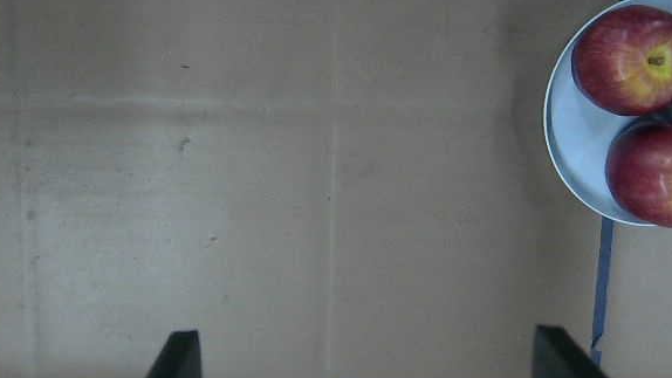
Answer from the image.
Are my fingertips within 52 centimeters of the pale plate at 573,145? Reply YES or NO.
YES.
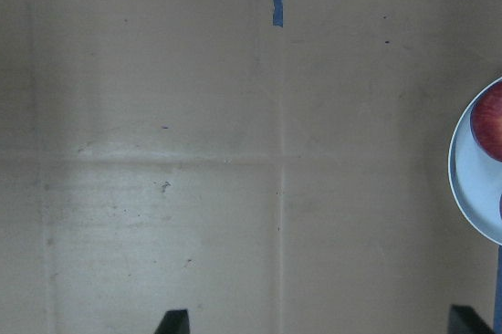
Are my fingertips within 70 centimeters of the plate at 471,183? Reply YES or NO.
YES.
